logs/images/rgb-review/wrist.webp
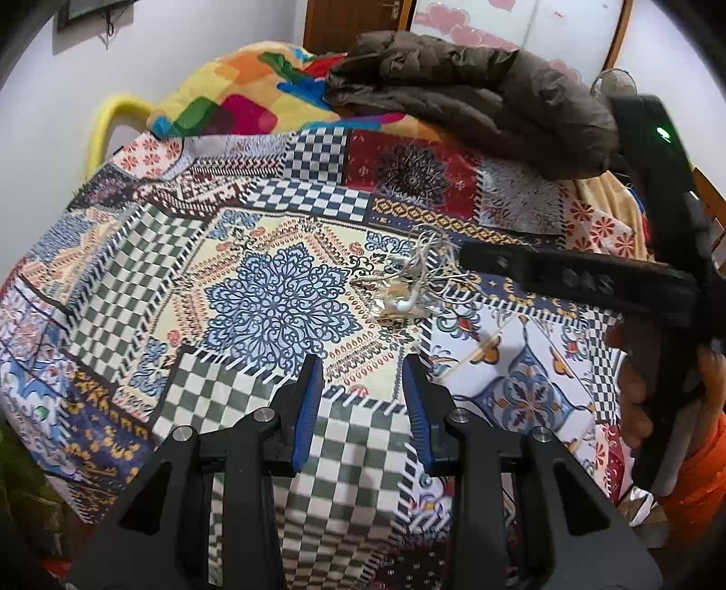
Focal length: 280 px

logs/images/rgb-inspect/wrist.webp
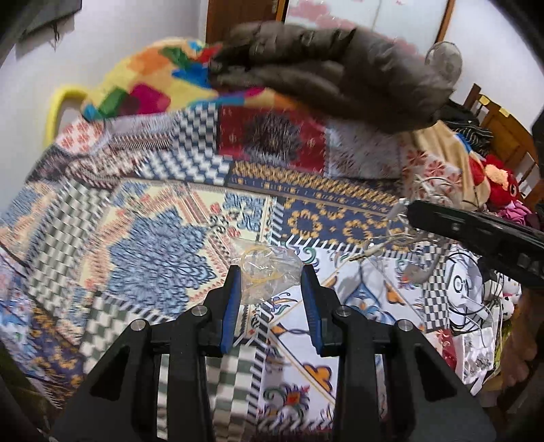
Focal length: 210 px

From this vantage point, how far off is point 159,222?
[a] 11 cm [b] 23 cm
b

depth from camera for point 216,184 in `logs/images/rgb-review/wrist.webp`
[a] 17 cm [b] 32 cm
b

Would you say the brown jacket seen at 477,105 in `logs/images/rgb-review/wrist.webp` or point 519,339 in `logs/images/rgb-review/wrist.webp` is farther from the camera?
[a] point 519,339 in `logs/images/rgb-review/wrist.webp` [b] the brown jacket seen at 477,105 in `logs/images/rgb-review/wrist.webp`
b

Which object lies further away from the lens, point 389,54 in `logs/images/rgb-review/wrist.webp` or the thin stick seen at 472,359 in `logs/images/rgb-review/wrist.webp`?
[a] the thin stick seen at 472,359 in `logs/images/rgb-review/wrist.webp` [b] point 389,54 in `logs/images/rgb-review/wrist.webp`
b

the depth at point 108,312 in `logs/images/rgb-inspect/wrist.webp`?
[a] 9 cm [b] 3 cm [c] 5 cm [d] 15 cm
d

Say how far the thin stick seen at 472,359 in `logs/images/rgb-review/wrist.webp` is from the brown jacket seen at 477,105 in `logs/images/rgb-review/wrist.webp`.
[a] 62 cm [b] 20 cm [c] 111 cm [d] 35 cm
d

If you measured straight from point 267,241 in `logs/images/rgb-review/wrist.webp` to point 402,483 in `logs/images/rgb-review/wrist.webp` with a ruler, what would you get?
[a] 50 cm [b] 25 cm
b

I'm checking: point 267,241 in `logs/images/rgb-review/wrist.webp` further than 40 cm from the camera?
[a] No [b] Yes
a

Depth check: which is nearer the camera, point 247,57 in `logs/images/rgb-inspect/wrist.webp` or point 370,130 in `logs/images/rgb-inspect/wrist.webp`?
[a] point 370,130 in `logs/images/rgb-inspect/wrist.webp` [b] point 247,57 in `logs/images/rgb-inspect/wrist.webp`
a

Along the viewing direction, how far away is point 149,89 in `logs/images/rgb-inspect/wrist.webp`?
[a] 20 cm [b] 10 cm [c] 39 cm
c

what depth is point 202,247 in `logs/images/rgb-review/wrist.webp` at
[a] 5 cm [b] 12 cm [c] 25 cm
c

